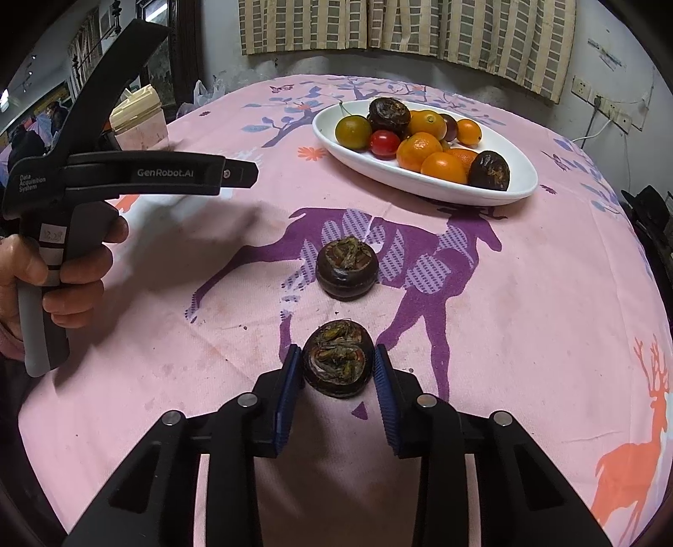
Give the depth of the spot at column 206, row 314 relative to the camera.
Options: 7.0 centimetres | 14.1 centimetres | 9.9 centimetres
14.1 centimetres

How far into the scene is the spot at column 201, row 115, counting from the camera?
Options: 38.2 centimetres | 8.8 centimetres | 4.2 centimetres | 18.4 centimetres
38.2 centimetres

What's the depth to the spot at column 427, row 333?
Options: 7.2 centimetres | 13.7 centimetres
13.7 centimetres

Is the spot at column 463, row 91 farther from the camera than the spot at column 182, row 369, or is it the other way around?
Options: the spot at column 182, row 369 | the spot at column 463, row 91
the spot at column 463, row 91

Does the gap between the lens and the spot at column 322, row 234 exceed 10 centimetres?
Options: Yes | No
Yes

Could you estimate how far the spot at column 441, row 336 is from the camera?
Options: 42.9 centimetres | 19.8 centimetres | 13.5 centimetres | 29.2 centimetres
13.5 centimetres

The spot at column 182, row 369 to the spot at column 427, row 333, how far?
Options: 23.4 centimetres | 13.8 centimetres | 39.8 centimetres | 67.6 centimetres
13.8 centimetres

